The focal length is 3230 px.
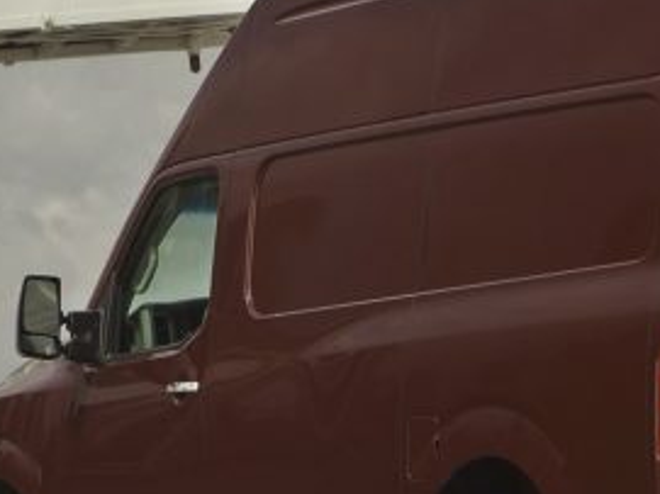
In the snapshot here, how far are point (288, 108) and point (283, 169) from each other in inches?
8.7

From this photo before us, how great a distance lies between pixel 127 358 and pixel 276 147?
4.02 ft

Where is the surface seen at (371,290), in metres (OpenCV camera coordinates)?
(0.14, 0.15, 10.85)

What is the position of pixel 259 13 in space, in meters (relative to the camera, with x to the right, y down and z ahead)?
(-0.25, -0.85, 11.74)

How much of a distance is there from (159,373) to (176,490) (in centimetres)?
45

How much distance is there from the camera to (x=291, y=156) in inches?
447

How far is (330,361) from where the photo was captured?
11001mm

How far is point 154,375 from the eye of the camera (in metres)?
12.0

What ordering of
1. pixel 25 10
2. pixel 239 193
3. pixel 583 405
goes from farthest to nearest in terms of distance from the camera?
pixel 25 10 → pixel 239 193 → pixel 583 405

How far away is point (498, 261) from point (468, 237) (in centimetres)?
18

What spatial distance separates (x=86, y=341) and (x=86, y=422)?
12.2 inches

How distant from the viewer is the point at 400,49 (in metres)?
10.9

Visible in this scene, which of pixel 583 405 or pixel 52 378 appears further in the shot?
pixel 52 378

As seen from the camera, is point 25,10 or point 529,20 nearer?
point 529,20

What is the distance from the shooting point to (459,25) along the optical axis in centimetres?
1062

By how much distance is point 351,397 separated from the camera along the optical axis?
428 inches

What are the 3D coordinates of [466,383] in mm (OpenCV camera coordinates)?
(434, 435, 10279)

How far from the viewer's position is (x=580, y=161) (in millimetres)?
9929

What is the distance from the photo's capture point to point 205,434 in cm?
1168

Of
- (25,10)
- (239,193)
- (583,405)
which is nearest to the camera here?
(583,405)

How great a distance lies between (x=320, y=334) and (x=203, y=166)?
1.12 meters

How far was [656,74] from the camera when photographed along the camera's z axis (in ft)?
31.8
